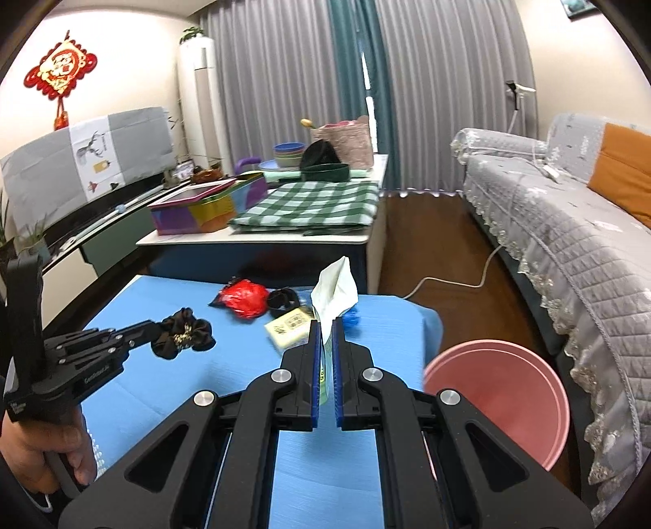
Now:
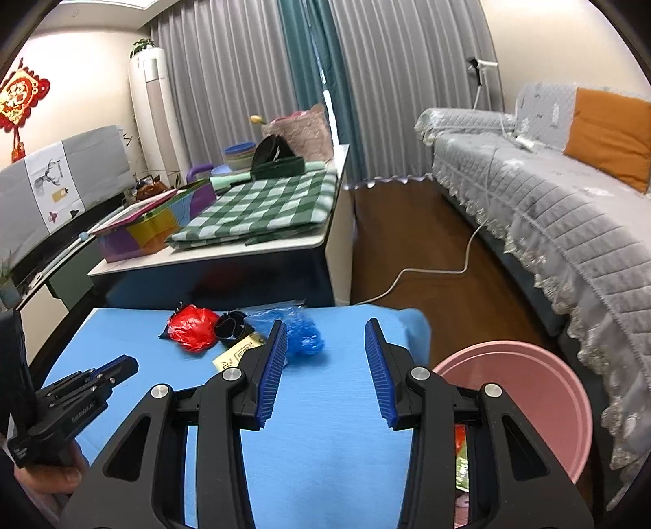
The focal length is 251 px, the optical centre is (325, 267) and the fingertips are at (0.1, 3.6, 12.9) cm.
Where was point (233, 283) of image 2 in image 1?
[285, 265]
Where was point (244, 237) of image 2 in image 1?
[301, 229]
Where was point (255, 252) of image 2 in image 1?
[310, 242]
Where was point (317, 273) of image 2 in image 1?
[358, 266]
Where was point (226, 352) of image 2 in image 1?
[276, 320]
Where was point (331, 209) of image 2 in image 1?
[374, 215]
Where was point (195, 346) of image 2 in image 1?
[247, 313]
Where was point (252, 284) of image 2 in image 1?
[301, 268]
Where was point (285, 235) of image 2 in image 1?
[337, 232]
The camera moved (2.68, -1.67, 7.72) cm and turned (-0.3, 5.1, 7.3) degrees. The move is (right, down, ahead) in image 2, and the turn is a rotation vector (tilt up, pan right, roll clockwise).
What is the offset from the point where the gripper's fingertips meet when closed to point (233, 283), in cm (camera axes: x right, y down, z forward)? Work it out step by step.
Match in image 1: (285, 265)
Lens distortion: too large to triangulate
Depth ≈ 33.9 cm
Right of the camera ≈ -13.1 cm
Down from the camera ≈ 2.3 cm
From the fingertips = (right, down, depth) - fingertips = (-13.1, 2.3, 33.9) - (0.1, 3.6, 12.9) = (-13.2, -1.3, 21.0) cm
Is that point where the fingertips would close? no
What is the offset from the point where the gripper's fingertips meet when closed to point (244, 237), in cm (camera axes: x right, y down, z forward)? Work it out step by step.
Match in image 1: (301, 229)
Lens distortion: too large to triangulate
Depth ≈ 33.2 cm
Right of the camera ≈ -11.2 cm
Down from the camera ≈ -4.1 cm
From the fingertips = (right, down, depth) - fingertips = (-11.2, -4.1, 33.2) - (0.1, 3.6, 12.9) = (-11.3, -7.7, 20.3) cm
Is that point where the fingertips would close? no
